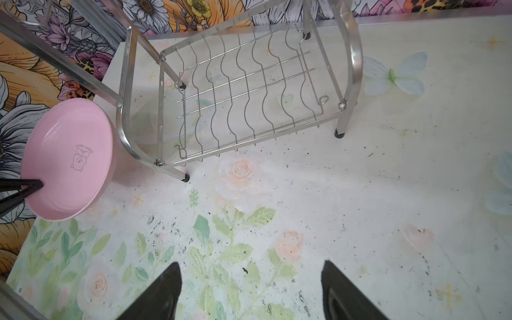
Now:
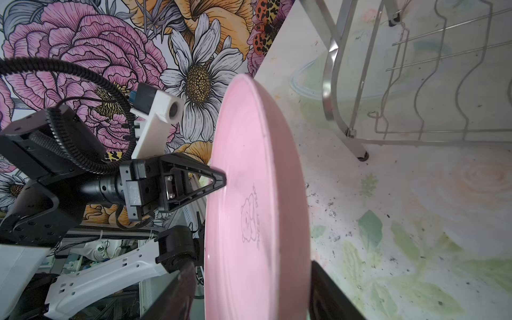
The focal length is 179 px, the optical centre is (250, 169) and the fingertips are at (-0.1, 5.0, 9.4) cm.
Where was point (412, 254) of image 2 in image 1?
[226, 231]
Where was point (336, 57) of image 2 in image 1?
[122, 111]
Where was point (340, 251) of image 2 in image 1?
[188, 258]
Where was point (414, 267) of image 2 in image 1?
[229, 239]
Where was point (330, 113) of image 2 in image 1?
[134, 154]
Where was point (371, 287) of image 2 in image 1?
[212, 270]
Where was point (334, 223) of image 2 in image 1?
[179, 238]
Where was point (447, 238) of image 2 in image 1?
[237, 210]
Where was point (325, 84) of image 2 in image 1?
[121, 130]
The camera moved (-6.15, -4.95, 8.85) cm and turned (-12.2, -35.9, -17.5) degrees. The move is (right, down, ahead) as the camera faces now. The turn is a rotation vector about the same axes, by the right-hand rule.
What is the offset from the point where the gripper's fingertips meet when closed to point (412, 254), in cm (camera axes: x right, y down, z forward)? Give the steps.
In image 1: (226, 231)
Lens distortion: small
With the camera's turn undone = (226, 231) rotated by (12.2, 35.9, 17.5) degrees = (329, 201)
Parallax in x = 329 - 412 = -83 px
Pixels from centre = 329 - 250 = 79 px
Depth = (focal length * move right - pixels from centre * move ahead) / parallax = (179 * (-6.15) - 79 * 8.85) / (-83) = (-1100.85 - 699.15) / (-83) = -1800 / (-83) = 21.7 cm
Right of the camera ≈ 19.6 cm
Down from the camera ≈ 9.6 cm
From the fingertips = (right, down, depth) - fingertips = (19.6, 9.6, 21.7) - (-0.1, 5.0, 9.4) = (19.7, 4.6, 12.3) cm
Between the fingers? no
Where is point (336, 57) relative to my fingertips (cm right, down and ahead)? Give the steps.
In image 1: (122, 111)
Lens distortion: small
With the camera's turn undone = (122, 111) rotated by (12.2, 35.9, 17.5) degrees = (271, 62)
Parallax in x = 271 - 336 = -65 px
Pixels from centre = 271 - 250 = 21 px
Depth = (focal length * move right - pixels from centre * move ahead) / parallax = (179 * (-6.15) - 21 * 8.85) / (-65) = (-1100.85 - 185.85) / (-65) = -1286.7 / (-65) = 19.8 cm
Right of the camera ≈ 9.5 cm
Down from the camera ≈ -11.6 cm
From the fingertips = (right, down, depth) - fingertips = (9.5, -11.6, 19.8) - (-0.1, 5.0, 9.4) = (9.6, -16.6, 10.4) cm
Between the fingers? no
